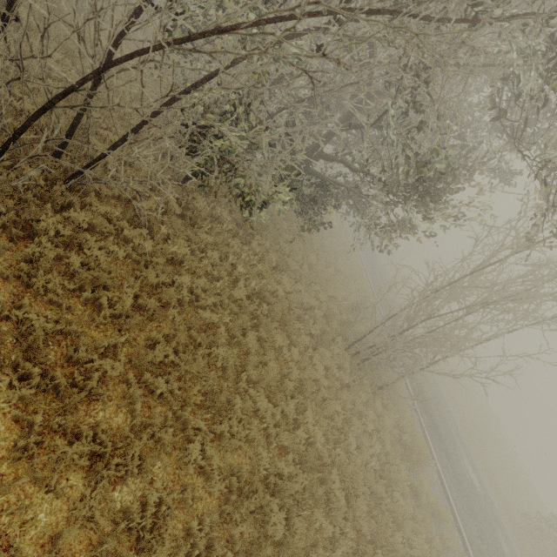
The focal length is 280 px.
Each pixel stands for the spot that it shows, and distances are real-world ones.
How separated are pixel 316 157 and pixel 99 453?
10780 millimetres

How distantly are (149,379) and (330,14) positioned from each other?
634 centimetres

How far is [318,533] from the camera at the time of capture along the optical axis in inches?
262

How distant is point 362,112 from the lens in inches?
401

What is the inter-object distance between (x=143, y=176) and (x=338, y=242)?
17.5m

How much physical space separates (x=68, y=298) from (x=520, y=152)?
32.3 feet

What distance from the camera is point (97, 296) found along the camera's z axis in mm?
5590

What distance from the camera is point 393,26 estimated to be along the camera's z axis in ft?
9.35

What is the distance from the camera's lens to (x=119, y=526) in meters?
3.96

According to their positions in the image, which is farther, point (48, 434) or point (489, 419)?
point (489, 419)

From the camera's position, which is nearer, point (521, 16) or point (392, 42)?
point (521, 16)

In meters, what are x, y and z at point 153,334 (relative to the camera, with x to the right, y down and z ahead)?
(-2.70, 1.21, 6.01)

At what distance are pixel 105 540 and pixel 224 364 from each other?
356 centimetres

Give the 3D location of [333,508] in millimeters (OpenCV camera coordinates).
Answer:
(1424, 5931, 7176)

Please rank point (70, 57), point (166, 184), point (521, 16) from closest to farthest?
point (521, 16)
point (166, 184)
point (70, 57)

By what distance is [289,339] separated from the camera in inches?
400

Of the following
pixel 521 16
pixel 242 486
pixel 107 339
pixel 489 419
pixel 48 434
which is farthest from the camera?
pixel 489 419

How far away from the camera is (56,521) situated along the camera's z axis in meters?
3.71

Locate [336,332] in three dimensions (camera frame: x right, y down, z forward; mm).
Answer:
(2810, 2599, 13523)

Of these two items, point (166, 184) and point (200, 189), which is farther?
point (200, 189)

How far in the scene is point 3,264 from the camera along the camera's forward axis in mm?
4898

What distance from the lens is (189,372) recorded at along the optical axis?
246 inches
